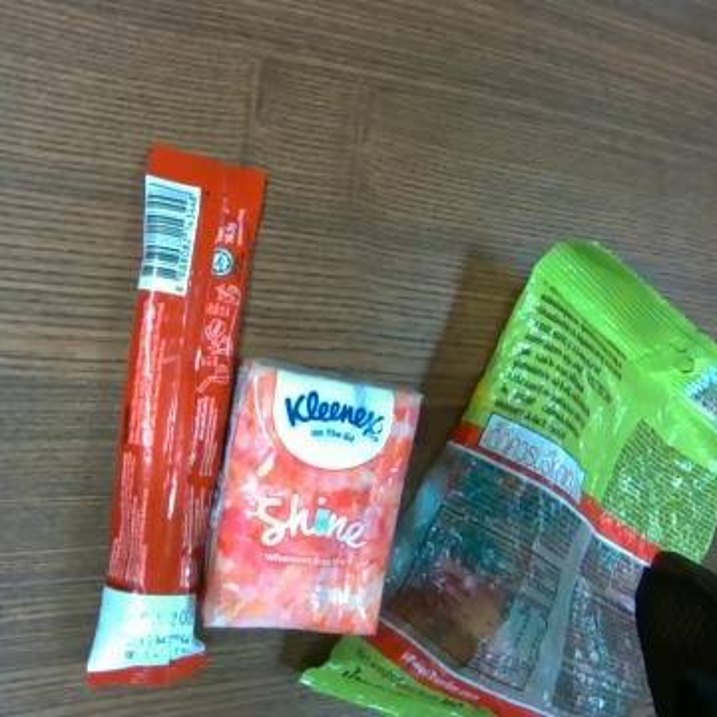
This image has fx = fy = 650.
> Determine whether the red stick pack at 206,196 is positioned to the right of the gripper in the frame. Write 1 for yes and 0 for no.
0
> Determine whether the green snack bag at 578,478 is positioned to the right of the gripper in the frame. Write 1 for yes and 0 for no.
1
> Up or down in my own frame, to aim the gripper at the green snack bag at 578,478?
down
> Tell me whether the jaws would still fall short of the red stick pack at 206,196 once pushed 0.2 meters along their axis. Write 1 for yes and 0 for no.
0
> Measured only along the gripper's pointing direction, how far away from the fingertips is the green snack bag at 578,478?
0.111 meters
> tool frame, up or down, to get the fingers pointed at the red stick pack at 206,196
up
